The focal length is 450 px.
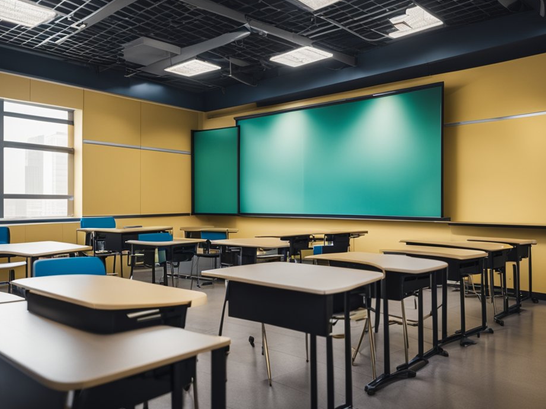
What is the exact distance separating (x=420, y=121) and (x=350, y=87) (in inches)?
64.4

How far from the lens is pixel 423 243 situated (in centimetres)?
516

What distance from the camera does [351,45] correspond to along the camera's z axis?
22.7 feet

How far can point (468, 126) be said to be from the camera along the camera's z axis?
21.3 ft

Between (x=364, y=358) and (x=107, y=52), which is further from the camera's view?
(x=107, y=52)

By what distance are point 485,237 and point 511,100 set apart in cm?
191

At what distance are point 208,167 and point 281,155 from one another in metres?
1.87

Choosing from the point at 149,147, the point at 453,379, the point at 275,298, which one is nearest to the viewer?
the point at 275,298

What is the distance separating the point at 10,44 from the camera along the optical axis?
696 cm

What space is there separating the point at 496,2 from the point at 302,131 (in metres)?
3.68

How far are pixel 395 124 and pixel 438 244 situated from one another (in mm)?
2640

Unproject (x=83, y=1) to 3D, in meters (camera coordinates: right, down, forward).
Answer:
(-2.25, -2.41, 5.49)

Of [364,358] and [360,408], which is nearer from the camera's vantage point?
[360,408]

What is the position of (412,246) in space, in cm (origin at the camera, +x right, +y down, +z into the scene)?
(155, 47, 493)

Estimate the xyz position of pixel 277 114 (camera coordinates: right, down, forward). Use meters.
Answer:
(0.08, -1.70, 8.56)

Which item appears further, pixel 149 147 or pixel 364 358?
pixel 149 147

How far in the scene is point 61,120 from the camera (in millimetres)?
7879

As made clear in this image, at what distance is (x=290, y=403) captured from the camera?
2731 mm

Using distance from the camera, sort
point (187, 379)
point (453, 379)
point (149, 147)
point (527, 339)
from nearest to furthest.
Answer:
1. point (187, 379)
2. point (453, 379)
3. point (527, 339)
4. point (149, 147)

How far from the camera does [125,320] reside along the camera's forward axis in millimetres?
1851

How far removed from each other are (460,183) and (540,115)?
1.35 m

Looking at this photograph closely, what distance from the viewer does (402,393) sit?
2.87m

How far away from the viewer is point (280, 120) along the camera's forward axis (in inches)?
335
